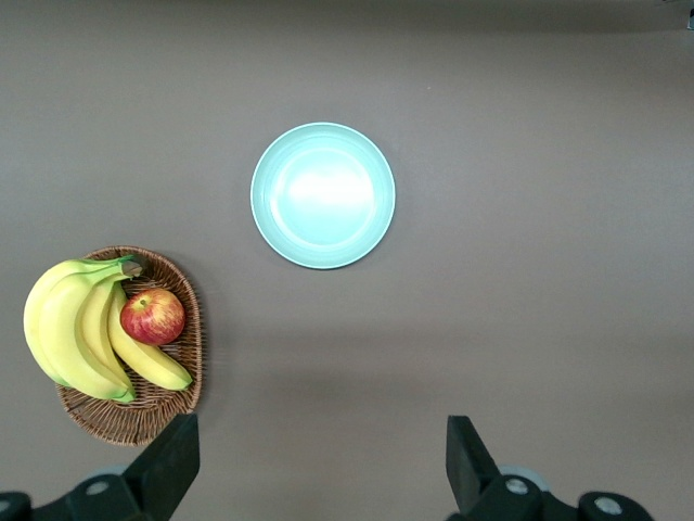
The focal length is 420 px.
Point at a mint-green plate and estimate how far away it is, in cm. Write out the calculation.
Location: (323, 185)
Opposite edges: (323, 123), (323, 268)
Size in the image = 268 − 123 = 145 px
Real size ≈ 19.8 cm
Depth = focal length × real size / size in the image = 420 × 19.8 / 145 = 57.4 cm
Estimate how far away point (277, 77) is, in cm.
58.7
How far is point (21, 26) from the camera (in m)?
0.58
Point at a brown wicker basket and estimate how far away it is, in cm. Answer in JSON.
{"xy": [133, 423], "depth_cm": 59.8}
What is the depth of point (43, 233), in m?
0.60
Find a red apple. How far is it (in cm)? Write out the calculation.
Location: (153, 315)
Opposite edges: (120, 316), (184, 316)
Size in the image = 184 − 120 = 64 px
Real size ≈ 7.9 cm
Depth = focal length × real size / size in the image = 420 × 7.9 / 64 = 51.8 cm
